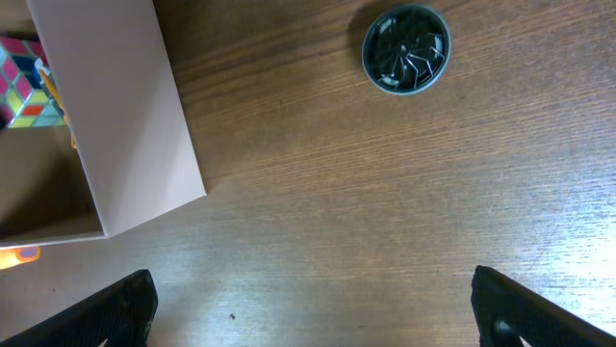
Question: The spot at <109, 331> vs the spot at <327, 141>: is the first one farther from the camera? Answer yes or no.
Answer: No

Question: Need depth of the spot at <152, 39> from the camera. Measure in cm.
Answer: 26.2 centimetres

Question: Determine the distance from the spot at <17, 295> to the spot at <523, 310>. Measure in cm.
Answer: 63.4 centimetres

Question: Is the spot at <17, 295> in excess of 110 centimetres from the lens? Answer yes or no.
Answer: No

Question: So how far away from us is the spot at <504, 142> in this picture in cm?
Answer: 20.4 centimetres

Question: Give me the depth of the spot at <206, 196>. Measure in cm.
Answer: 29.8 centimetres

